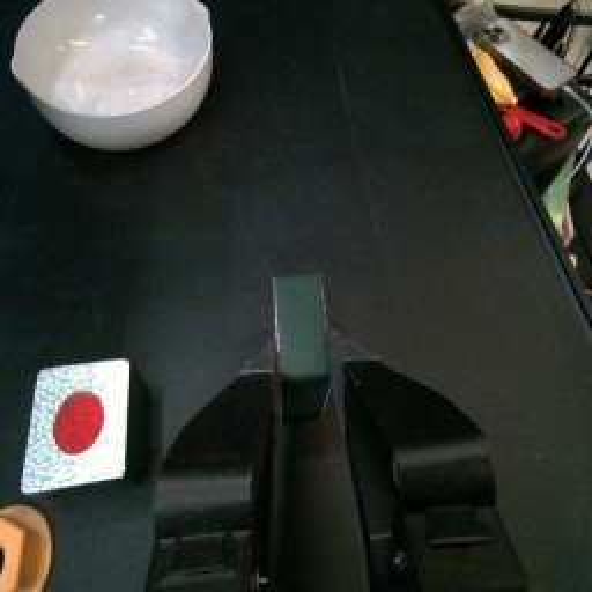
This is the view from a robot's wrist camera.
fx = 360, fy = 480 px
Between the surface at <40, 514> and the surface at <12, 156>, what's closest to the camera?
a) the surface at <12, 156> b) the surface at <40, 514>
b
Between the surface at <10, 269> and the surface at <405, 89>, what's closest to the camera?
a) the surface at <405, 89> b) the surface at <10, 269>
b
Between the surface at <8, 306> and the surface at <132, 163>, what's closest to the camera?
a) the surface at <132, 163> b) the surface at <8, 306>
b
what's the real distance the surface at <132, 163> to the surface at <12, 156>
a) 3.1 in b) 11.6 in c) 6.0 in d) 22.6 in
a
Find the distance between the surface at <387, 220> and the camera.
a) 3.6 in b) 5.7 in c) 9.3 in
c
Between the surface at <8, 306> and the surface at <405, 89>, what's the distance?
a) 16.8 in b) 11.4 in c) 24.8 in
b
